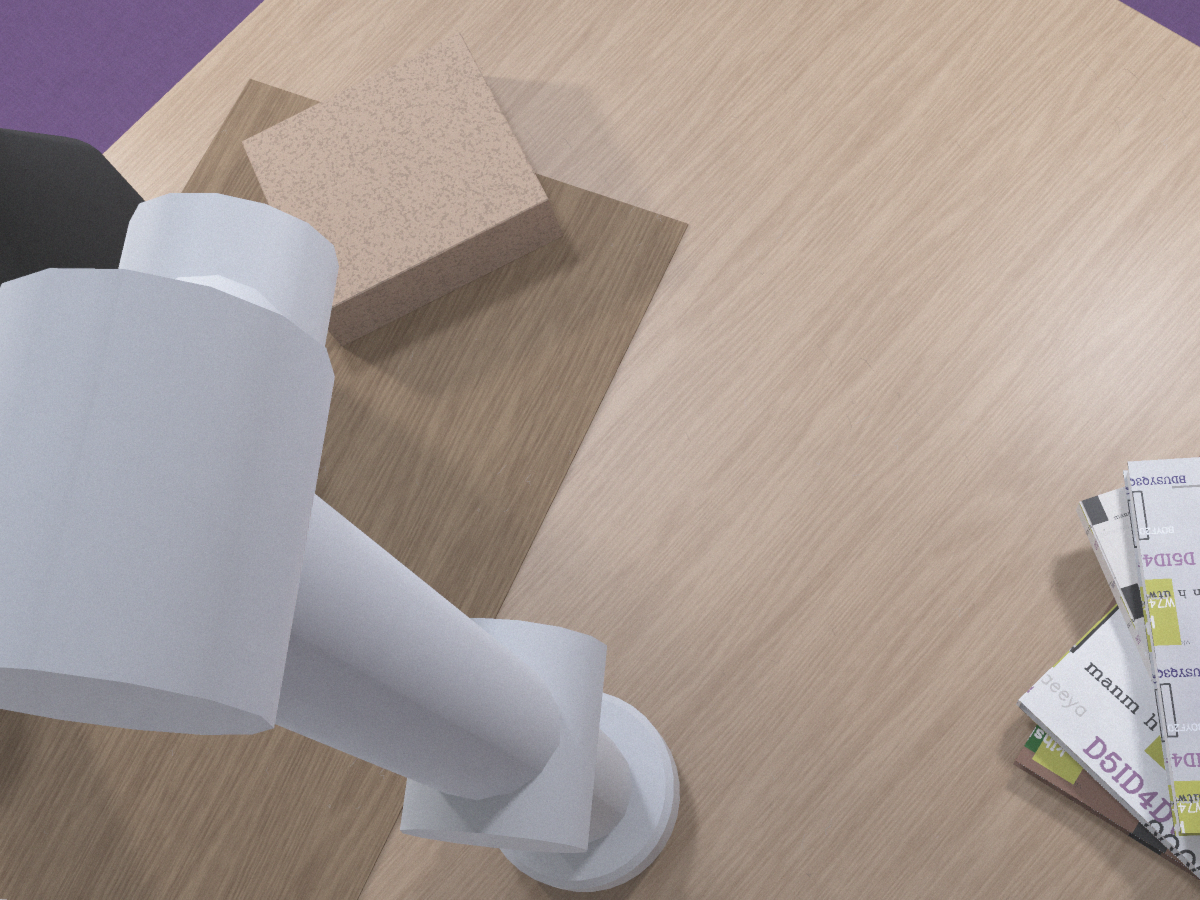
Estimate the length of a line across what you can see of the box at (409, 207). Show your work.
Physical size: about 15.3 cm
Edge pixels: (350, 88), (451, 291)
Size in the image = sqrt((451 - 350)^2 + (291 - 88)^2) = 227 px
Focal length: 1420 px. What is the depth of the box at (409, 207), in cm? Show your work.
Depth = focal length * physical size / size in the image = 1420 * 15.3 / 227 = 95.7 cm
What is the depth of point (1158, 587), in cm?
72.9
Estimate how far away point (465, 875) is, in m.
0.797
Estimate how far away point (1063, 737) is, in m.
0.741
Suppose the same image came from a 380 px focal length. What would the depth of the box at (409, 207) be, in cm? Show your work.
Depth = focal length * physical size / size in the image = 380 * 15.3 / 227 = 25.6 cm
